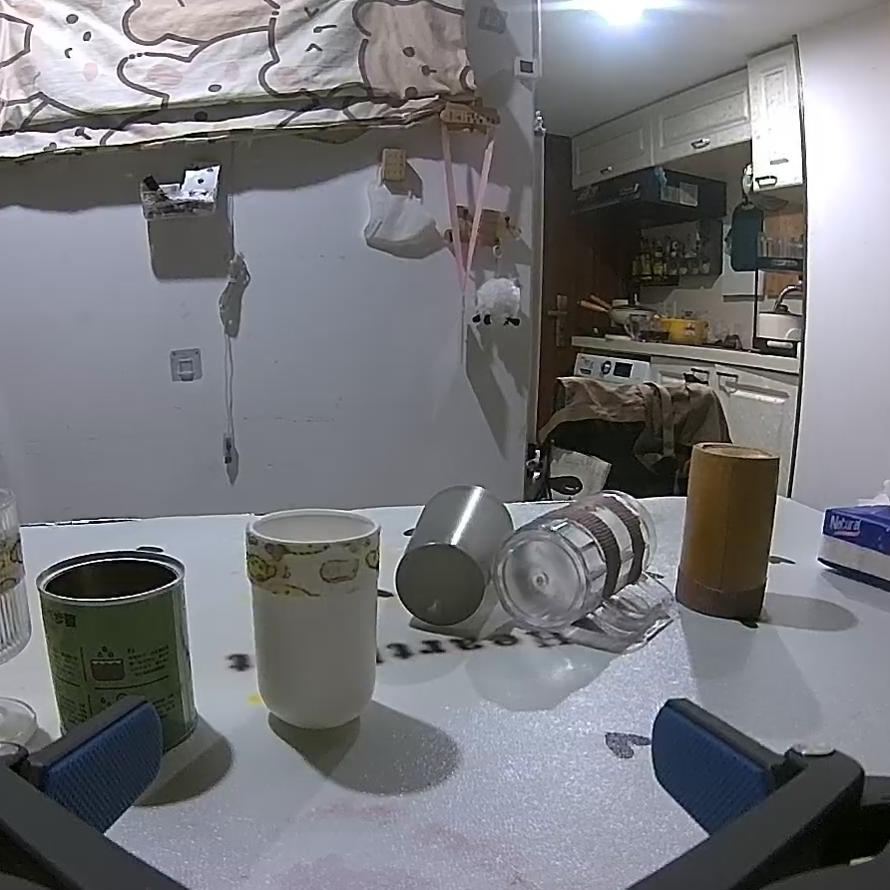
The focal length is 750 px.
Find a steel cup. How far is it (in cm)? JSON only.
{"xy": [448, 560], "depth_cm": 48.3}
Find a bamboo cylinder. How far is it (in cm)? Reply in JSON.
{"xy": [726, 525], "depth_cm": 50.5}
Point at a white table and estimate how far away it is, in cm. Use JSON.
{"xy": [508, 760], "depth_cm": 34.4}
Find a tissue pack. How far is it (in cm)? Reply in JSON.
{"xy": [886, 552], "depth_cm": 55.3}
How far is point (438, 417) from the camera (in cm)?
140.2
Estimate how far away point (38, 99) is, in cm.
103.0
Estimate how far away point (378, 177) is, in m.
1.25
